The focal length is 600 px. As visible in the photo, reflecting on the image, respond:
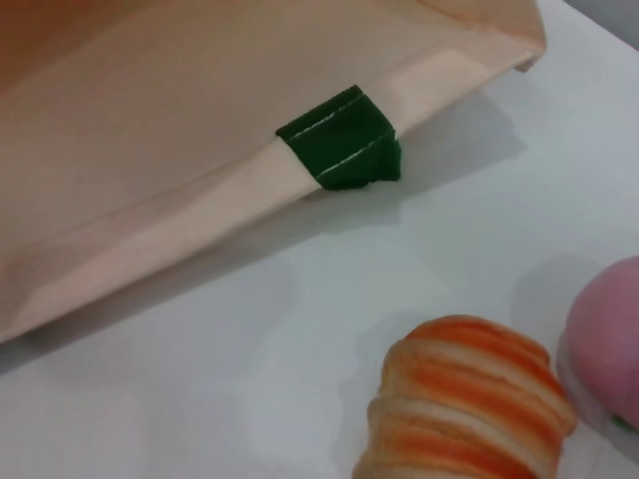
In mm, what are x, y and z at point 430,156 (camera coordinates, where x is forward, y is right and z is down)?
(271, 47, -38)

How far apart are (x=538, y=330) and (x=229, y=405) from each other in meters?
0.115

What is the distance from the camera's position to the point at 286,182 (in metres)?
0.237

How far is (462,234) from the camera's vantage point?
0.814ft

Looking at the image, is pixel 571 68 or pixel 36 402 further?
pixel 571 68

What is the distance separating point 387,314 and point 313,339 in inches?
1.18

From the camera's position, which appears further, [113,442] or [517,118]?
[517,118]

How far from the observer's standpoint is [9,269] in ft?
0.736

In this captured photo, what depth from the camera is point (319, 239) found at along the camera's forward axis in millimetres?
245

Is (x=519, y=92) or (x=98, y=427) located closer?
(x=98, y=427)

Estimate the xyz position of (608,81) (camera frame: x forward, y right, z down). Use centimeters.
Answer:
(30.1, 13.9, -7.9)

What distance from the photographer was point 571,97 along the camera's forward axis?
294mm

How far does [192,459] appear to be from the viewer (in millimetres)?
196

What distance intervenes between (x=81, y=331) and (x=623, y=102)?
10.32 inches

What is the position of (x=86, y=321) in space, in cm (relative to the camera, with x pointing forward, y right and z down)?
(22.4, -8.8, 3.0)

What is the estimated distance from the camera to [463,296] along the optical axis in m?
0.232

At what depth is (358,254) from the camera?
9.50 inches

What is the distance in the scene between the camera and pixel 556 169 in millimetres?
268

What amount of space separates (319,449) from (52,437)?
3.40 inches

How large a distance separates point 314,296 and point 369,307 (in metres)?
0.022

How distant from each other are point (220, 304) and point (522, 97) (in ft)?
0.578
